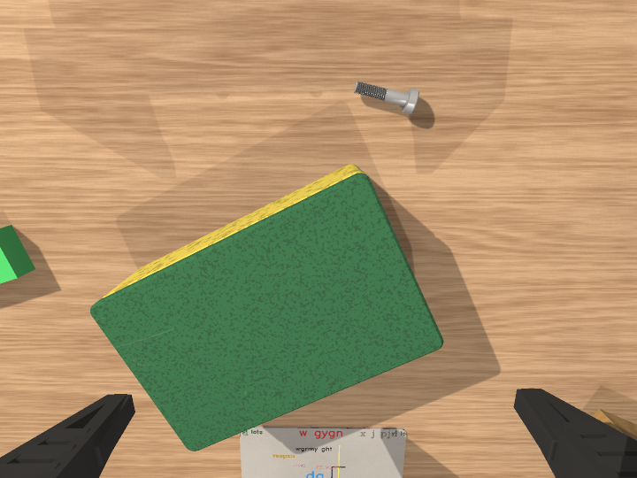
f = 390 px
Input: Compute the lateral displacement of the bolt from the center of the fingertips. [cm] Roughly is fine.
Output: 3 right
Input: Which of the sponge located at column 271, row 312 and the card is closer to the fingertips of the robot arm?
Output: sponge
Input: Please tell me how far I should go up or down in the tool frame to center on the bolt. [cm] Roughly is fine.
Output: 7 up
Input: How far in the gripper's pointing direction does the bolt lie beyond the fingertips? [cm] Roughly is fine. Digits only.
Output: 8
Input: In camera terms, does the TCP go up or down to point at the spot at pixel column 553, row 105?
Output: up
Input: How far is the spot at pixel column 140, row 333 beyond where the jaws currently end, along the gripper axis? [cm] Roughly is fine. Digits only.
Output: 4
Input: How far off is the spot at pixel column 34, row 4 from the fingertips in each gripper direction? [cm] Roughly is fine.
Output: 11 left, 11 up, 9 forward
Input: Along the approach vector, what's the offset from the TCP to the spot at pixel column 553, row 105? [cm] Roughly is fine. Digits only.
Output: 9
